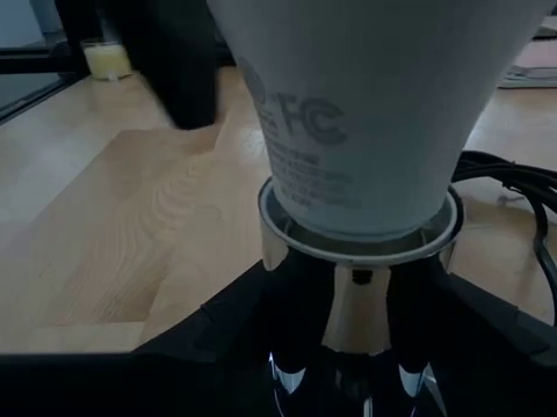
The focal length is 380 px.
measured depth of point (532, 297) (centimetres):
15.1
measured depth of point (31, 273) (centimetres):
18.9
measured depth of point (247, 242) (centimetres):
19.8
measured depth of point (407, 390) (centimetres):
8.6
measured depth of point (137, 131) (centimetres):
35.0
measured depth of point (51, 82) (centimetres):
56.4
